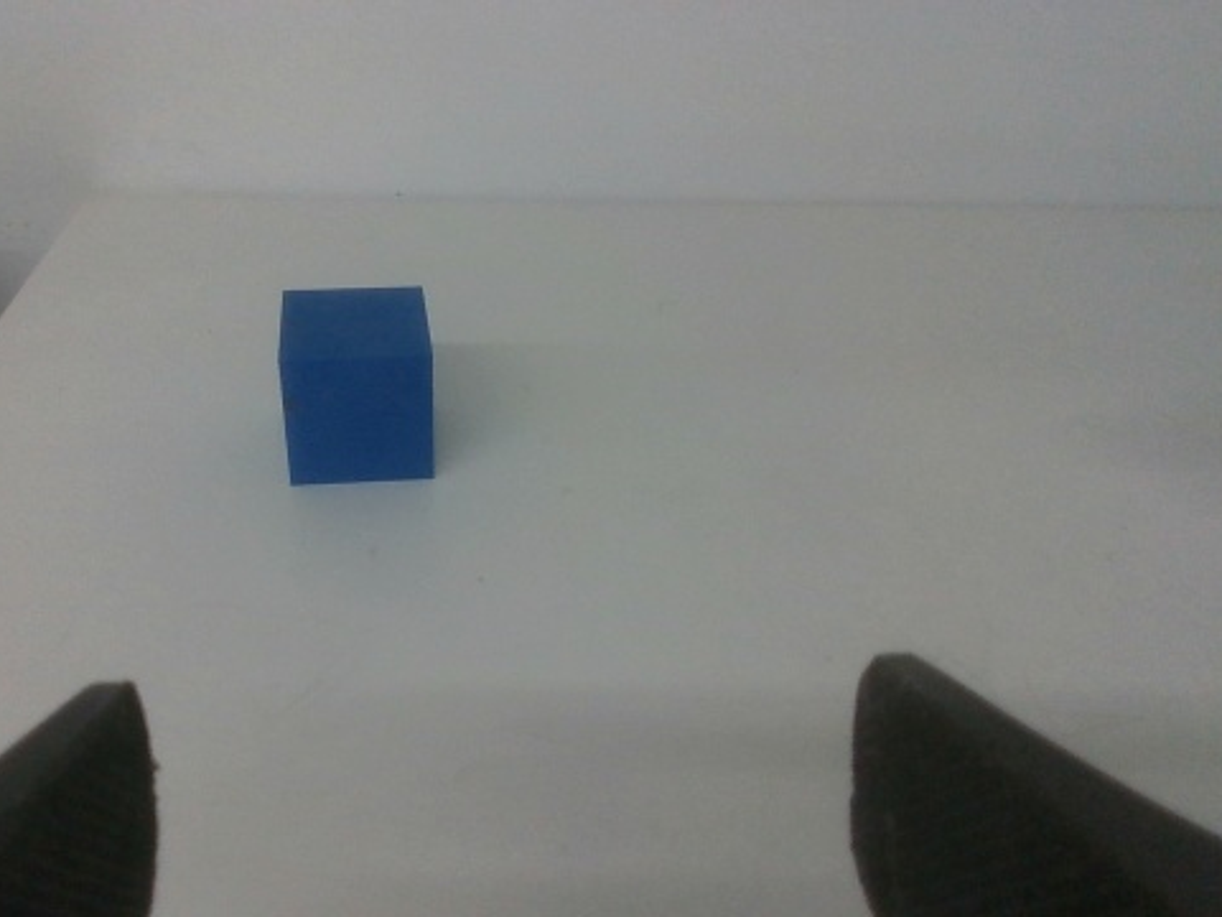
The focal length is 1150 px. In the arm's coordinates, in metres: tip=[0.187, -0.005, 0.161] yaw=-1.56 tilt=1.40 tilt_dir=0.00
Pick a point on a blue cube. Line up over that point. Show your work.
Blue cube: at (355, 334)
Spot straight below the gripper: below the image
Error right in the image ≈ -0.042 m
Error up in the image ≈ 0.263 m
Image right, in the arm's axes = (cos(yaw), sin(yaw)) = (cos(-1.56), sin(-1.56)) = (0.011, -1.000)
Image up, in the arm's axes = (-sin(yaw), cos(yaw)) = (1.000, 0.011)
Move = error right · image right + error up · image up = -0.042 · (0.011, -1.000) + 0.263 · (1.000, 0.011) = (0.263, 0.045) m
Target = tip + move = (0.187, -0.005) + (0.263, 0.045) = (0.450, 0.040) m
Distance to move = √(0.263² + 0.045²) = 0.267 m
Lined up to begin with (within 0.02 m)? 0.267 ≥ 0.02, so no
